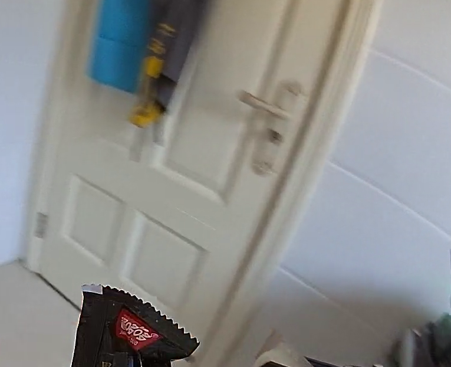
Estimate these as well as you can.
<question>how far between the spot at pixel 77,10 and the spot at pixel 28,185
[centimeters] Just the number.</question>
<answer>65.8</answer>
<question>quick q: the spot at pixel 145,360 farther from cam than the spot at pixel 16,85? (Y/N)</question>
<answer>N</answer>
<question>Find the depth of the spot at pixel 77,10. [centimeters] Just the number.</question>
<answer>109.5</answer>
